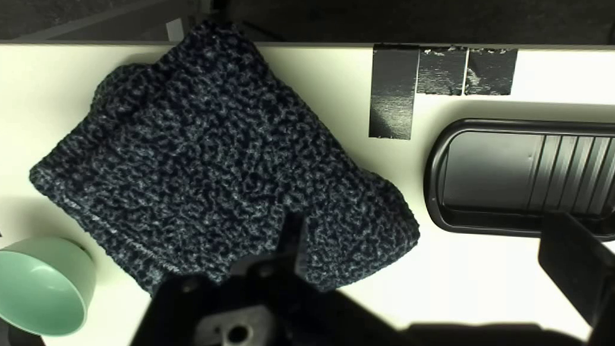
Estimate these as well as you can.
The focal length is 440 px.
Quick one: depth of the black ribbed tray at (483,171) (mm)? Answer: The camera is separated from the black ribbed tray at (483,171) by 508 mm.
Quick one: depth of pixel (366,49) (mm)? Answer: The camera is separated from pixel (366,49) by 472 mm.
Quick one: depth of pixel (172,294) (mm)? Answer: The camera is separated from pixel (172,294) by 107 mm.
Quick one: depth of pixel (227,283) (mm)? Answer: The camera is separated from pixel (227,283) by 121 mm.
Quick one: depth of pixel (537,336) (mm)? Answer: The camera is separated from pixel (537,336) by 91 mm.
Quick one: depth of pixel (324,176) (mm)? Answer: The camera is separated from pixel (324,176) by 432 mm.
